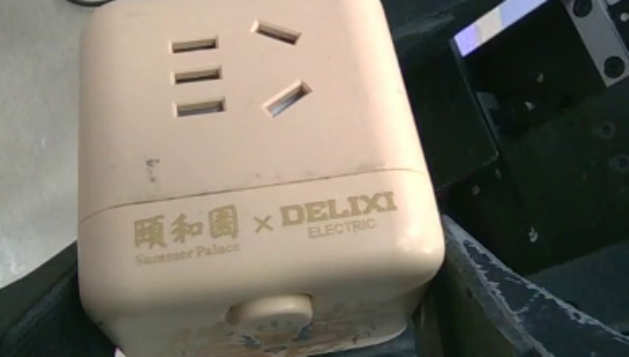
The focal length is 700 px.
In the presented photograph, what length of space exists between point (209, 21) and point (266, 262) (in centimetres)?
4.4

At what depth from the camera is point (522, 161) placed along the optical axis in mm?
191

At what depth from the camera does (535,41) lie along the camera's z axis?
0.204m

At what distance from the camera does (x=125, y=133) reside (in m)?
0.110

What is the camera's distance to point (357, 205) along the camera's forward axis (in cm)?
10.7

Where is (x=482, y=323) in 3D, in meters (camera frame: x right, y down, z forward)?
(0.023, 0.020, 0.099)

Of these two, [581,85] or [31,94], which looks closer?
[581,85]

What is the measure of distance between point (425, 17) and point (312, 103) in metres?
0.087

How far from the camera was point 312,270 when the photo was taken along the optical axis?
0.104 m

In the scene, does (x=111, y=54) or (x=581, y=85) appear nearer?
(x=111, y=54)

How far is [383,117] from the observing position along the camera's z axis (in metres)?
0.114

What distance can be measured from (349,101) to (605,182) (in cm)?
9.4

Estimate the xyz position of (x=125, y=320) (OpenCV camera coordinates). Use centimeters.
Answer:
(-2.8, 2.1, 10.7)

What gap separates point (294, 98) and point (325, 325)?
40 millimetres

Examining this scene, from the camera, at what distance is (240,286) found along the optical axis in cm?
10.4

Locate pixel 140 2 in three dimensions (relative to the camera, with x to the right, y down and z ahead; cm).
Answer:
(-3.1, -3.1, 12.1)

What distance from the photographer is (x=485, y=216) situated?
19.9 cm

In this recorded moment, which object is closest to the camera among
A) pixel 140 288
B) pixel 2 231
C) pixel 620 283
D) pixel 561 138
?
pixel 140 288

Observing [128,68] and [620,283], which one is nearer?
[128,68]

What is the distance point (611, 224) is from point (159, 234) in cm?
12.2

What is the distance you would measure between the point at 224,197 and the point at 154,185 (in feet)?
0.035

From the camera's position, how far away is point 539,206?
7.42 inches

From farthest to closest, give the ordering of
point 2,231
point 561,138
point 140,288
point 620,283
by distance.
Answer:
point 2,231
point 561,138
point 620,283
point 140,288
